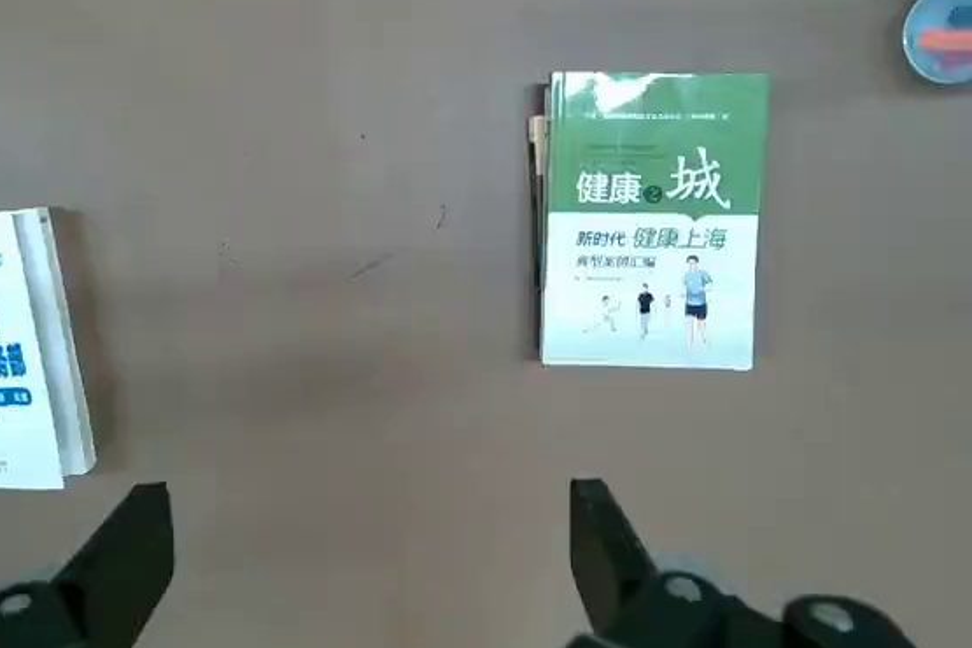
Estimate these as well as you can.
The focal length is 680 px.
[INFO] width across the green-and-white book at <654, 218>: 0.18m
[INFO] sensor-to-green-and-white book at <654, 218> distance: 0.55m
